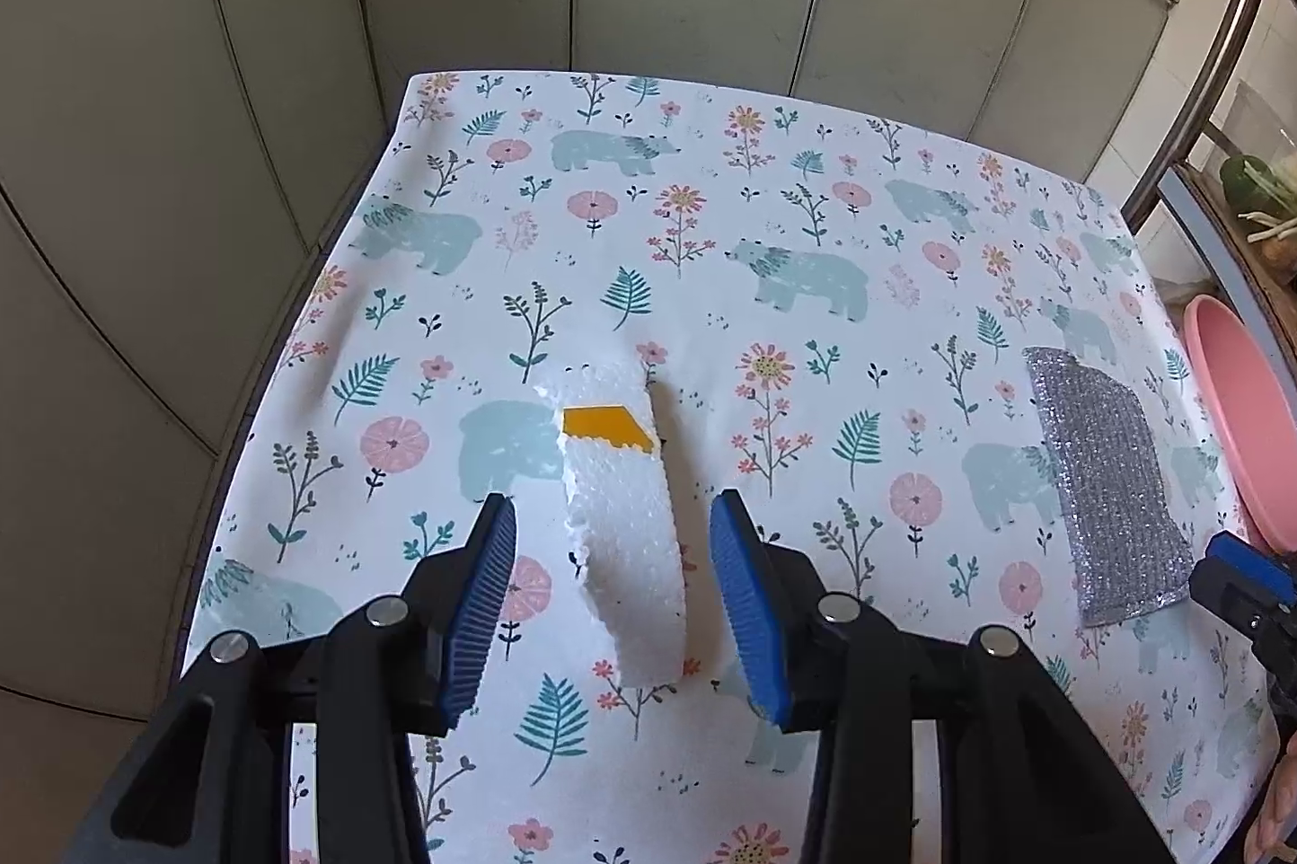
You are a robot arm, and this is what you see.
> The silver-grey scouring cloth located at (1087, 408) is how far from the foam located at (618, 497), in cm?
22.9
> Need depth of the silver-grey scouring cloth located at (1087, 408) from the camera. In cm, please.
19.3
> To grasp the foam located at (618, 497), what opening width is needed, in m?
0.028
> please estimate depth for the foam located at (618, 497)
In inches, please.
5.8
